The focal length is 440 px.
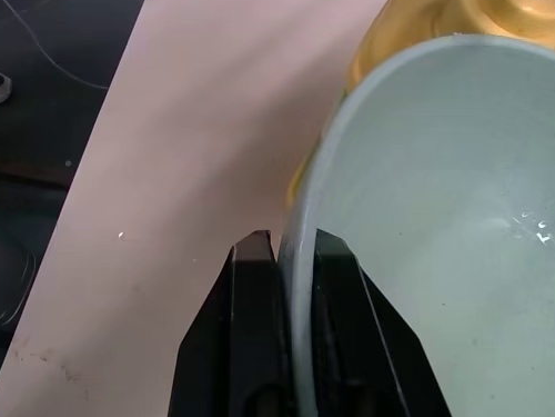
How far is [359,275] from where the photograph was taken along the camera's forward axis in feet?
0.237

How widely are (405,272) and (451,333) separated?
0.022m

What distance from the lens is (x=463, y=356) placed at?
13.1 centimetres

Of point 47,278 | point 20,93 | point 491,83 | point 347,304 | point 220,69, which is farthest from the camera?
point 20,93

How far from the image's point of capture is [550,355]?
13.9 centimetres

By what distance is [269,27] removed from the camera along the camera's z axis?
32.1cm

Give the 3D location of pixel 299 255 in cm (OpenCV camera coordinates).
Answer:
(0.3, 0.8, 7.2)

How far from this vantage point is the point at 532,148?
0.445ft

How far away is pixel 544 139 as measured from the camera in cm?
13.3

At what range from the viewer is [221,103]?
0.283 m

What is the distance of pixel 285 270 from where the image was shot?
74 mm

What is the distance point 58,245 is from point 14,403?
77mm

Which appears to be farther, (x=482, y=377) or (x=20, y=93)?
(x=20, y=93)

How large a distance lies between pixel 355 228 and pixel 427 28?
7.2cm

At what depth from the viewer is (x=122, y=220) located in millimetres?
239

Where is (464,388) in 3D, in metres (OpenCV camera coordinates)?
(0.054, 0.052, 0.127)

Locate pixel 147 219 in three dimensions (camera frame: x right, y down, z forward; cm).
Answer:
(-7.3, 0.6, 24.1)

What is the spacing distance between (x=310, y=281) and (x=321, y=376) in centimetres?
1.5

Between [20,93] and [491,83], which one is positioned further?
[20,93]

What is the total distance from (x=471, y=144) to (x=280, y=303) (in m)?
0.094

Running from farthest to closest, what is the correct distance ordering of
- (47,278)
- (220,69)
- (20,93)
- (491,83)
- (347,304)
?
(20,93)
(220,69)
(47,278)
(491,83)
(347,304)

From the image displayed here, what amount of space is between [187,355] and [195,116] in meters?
0.231

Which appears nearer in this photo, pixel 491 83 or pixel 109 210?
pixel 491 83
